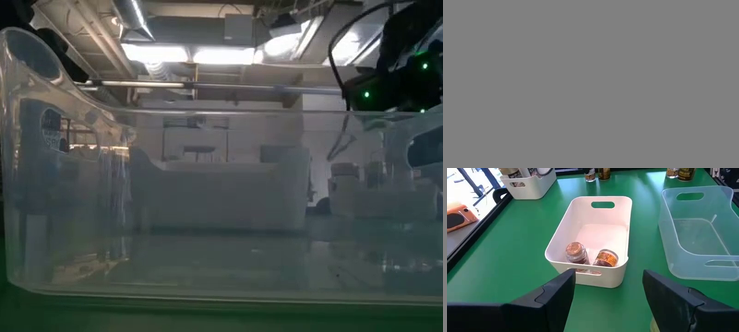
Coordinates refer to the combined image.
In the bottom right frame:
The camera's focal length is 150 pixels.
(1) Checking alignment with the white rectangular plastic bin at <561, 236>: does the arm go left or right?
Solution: left
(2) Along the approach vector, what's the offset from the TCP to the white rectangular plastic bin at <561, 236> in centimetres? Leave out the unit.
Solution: 18.9
